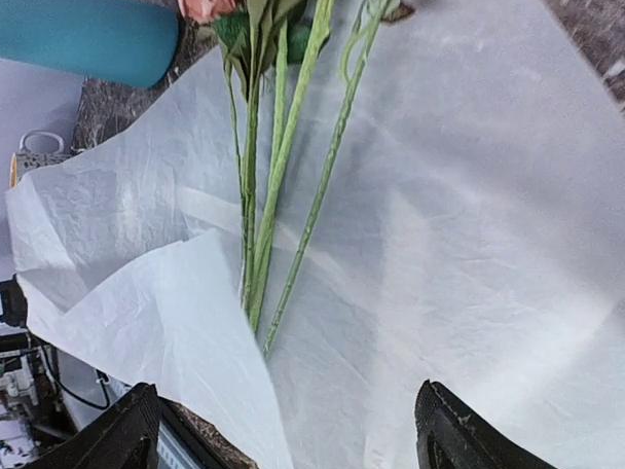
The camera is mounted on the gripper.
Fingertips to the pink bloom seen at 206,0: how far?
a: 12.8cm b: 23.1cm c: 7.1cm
b
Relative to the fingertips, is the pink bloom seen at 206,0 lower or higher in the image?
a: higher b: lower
a
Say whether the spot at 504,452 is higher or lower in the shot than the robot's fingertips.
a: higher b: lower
b
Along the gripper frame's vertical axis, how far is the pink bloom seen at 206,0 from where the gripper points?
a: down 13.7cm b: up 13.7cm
b
